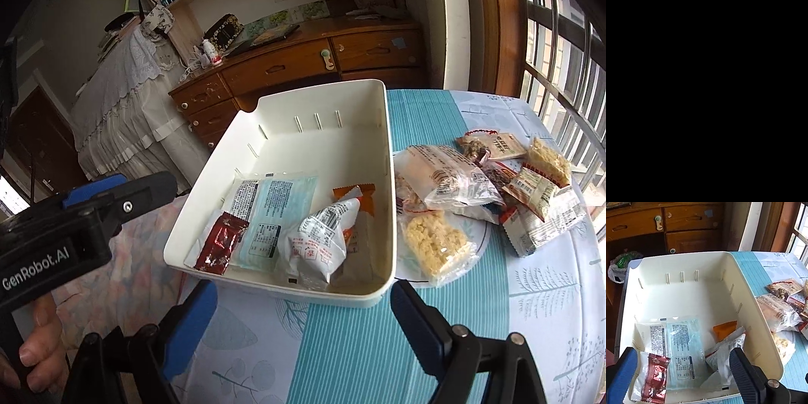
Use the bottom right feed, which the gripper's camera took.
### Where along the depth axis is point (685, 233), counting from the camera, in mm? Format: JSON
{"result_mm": 885}

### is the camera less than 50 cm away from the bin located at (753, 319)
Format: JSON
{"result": true}

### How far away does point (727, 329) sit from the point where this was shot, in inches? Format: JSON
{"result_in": 13.2}

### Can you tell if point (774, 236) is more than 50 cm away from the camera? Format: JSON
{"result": true}

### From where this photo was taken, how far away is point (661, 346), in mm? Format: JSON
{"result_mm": 276}

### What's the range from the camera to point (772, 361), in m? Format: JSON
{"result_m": 0.248}

